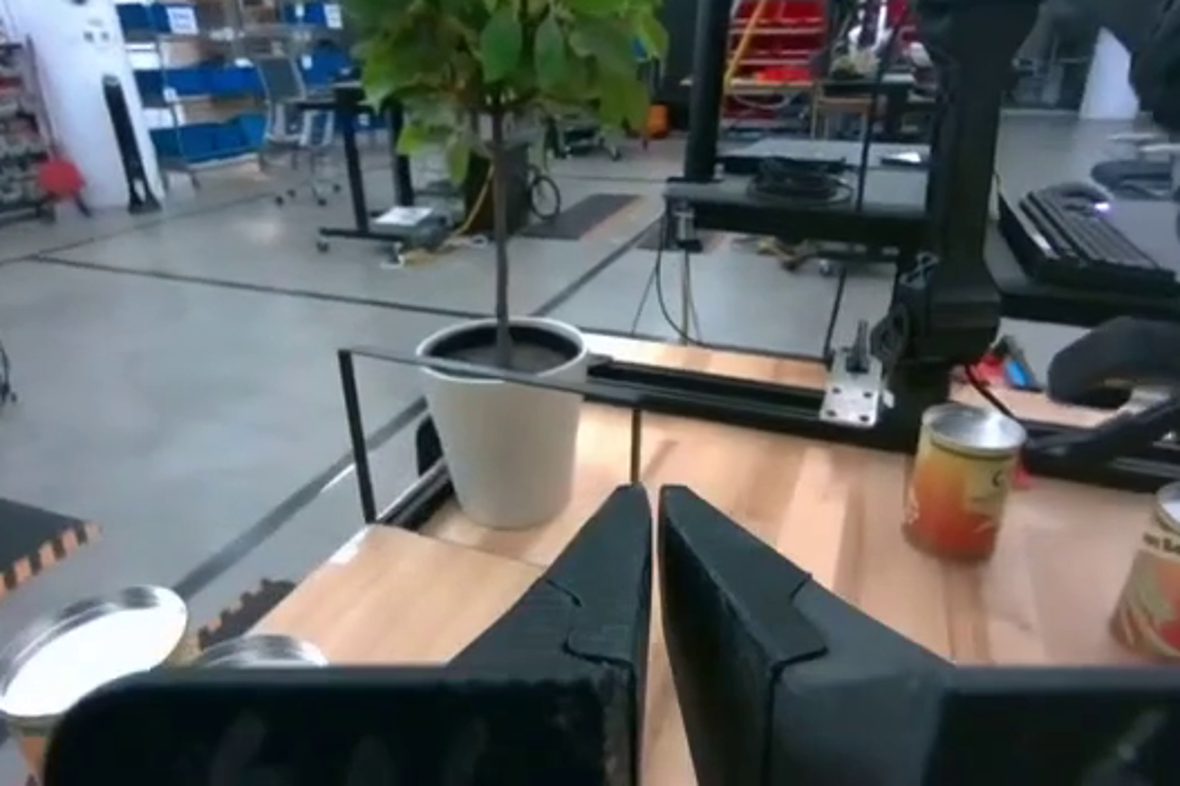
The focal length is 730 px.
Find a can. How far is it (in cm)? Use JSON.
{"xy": [970, 437], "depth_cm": 50.6}
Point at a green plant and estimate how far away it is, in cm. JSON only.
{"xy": [498, 54], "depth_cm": 40.7}
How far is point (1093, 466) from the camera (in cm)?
61.7
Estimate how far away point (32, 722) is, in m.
0.255
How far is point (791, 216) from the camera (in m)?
1.024
